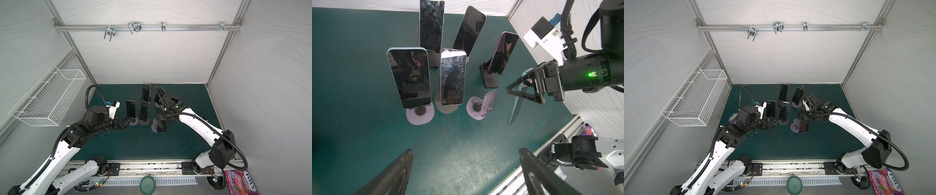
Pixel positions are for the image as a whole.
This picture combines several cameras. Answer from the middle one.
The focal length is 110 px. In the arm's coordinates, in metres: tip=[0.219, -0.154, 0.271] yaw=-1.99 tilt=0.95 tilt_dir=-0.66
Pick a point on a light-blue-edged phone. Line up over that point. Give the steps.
Light-blue-edged phone: pixel (516, 103)
Going straight down, the gripper lands at: (435, 152)
Offset right in the image: about 0.168 m
Offset up in the image: about 0.102 m
Image right, in the arm's axes = (cos(yaw), sin(yaw)) = (cos(-1.99), sin(-1.99)) = (-0.407, -0.913)
Image up, in the arm's axes = (-sin(yaw), cos(yaw)) = (0.913, -0.407)
Move = offset right * image right + offset up * image up = 0.168 * (-0.407, -0.913) + 0.102 * (0.913, -0.407) = (0.025, -0.195) m
New position = tip + move = (0.219, -0.154) + (0.025, -0.195) = (0.244, -0.349) m
Length of the move = sqrt(0.025^2 + (-0.195)^2) = 0.197 m
Lined up to begin with (within 0.02 m)? 0.197 >= 0.02, so no
